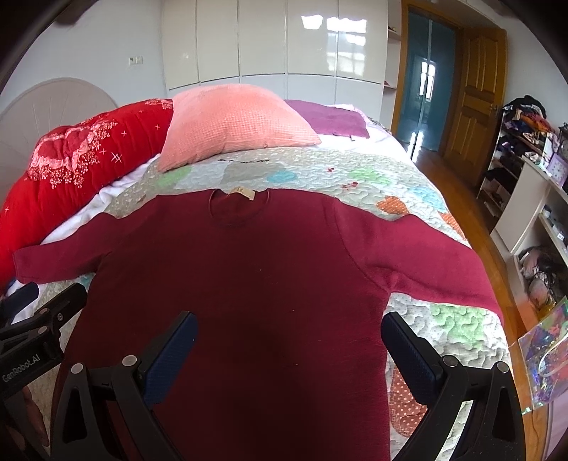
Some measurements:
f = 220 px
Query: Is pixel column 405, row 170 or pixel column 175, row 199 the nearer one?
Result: Pixel column 175, row 199 is in front.
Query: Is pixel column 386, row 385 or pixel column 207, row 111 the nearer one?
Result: Pixel column 386, row 385 is in front.
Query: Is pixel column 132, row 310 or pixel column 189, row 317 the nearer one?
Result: Pixel column 189, row 317 is in front.
